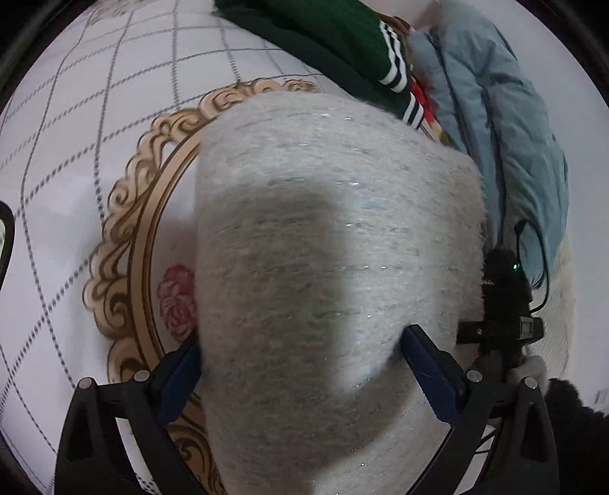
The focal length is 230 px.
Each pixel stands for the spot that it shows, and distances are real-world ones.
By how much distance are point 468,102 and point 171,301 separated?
744 millimetres

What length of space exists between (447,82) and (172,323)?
2.560ft

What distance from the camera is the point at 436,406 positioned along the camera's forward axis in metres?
0.065

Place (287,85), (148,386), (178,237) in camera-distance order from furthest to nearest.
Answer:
(287,85)
(178,237)
(148,386)

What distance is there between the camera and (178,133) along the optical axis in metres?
0.120

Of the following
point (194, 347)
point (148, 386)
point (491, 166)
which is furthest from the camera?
point (491, 166)

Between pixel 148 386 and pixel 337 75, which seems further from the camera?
pixel 337 75

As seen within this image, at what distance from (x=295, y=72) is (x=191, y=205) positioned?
0.196 m

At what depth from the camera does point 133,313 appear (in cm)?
9.6

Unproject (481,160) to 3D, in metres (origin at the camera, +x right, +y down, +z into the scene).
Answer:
(0.454, -0.253, 0.442)

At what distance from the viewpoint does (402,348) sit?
10.7cm

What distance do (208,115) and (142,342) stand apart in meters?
0.152

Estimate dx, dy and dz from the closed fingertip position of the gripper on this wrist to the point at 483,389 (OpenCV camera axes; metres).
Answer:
(0.060, 0.010, -0.079)

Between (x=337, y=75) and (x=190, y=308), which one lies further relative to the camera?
(x=337, y=75)

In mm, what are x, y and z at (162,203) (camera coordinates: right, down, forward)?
(-83, -31, 113)

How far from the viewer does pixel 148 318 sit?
0.101 metres

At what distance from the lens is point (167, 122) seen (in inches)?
4.55

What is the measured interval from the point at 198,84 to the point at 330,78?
0.183 m

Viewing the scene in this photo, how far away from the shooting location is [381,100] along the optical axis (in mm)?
263

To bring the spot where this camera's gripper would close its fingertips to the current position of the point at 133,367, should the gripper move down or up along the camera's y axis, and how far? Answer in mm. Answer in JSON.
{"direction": "down", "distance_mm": 24}

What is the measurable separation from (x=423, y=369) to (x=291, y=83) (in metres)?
0.256

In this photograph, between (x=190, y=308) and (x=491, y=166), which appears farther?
(x=491, y=166)

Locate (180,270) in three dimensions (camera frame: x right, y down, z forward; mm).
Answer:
(-69, 7, 116)

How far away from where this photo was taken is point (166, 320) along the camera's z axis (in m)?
0.107

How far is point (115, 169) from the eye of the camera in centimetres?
9.5

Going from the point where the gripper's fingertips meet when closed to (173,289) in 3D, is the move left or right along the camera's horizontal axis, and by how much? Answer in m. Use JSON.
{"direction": "left", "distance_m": 0.072}

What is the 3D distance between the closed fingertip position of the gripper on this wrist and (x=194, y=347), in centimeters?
6.5
